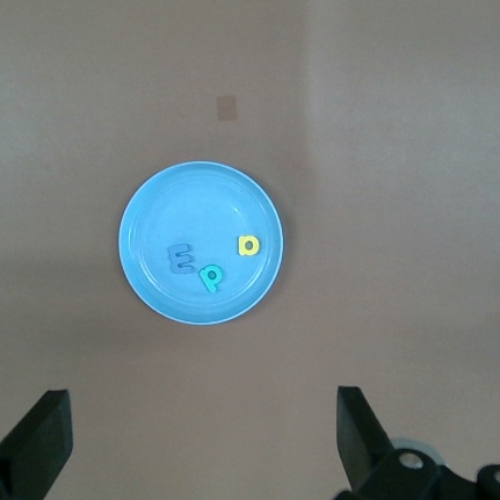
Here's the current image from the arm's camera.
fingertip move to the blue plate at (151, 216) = 9.2 cm to the left, 4.1 cm up, 39.2 cm forward
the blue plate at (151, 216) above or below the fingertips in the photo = above
